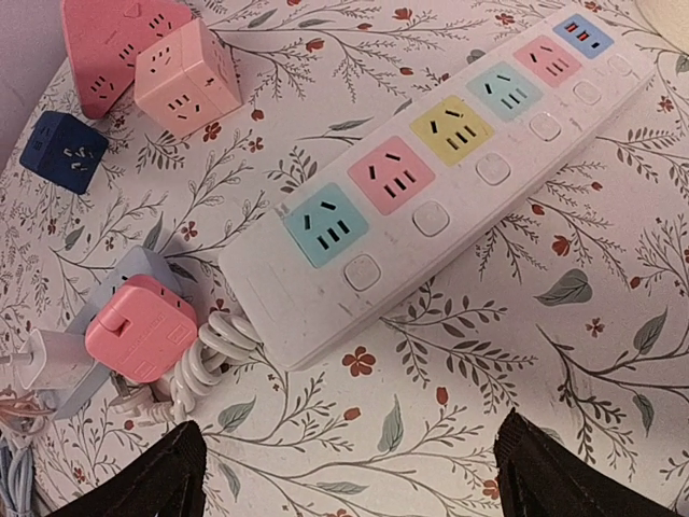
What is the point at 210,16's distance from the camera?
302mm

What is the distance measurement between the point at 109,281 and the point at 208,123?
13.8 centimetres

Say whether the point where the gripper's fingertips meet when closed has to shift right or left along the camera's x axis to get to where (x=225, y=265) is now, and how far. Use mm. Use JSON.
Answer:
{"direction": "left", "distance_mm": 66}

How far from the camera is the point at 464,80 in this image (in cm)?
18.5

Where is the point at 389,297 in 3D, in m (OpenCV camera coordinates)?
(0.020, 0.019, 0.168)

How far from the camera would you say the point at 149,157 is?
0.268 metres

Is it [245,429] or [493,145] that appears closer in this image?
[493,145]

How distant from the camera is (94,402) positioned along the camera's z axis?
0.750 ft

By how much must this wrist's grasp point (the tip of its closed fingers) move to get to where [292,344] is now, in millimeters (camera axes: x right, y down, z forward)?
(-27, -10, 78)

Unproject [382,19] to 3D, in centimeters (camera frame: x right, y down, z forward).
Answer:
(2.9, -18.5, 24.7)

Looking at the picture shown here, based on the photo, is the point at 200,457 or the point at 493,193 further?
the point at 493,193

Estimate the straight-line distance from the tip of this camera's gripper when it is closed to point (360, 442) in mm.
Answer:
101

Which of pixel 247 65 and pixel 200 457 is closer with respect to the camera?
pixel 200 457

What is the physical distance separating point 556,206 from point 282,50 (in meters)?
0.233

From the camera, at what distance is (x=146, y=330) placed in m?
0.191

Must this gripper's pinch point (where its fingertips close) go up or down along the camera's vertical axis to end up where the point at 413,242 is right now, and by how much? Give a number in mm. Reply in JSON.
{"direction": "up", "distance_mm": 58}

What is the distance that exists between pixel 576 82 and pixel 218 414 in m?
0.294

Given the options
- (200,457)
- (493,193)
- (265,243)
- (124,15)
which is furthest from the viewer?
(124,15)

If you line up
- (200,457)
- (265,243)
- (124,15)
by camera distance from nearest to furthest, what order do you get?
(200,457) < (265,243) < (124,15)

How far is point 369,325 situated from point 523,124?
0.450 feet

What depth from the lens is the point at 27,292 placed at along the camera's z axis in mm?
280

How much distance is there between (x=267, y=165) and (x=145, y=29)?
0.210 meters

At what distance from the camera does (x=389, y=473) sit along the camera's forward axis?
17.4 centimetres

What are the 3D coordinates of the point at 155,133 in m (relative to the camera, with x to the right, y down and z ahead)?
(-0.164, -0.105, 0.274)

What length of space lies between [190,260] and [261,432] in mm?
121

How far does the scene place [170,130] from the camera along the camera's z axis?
247 mm

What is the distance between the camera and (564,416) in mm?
159
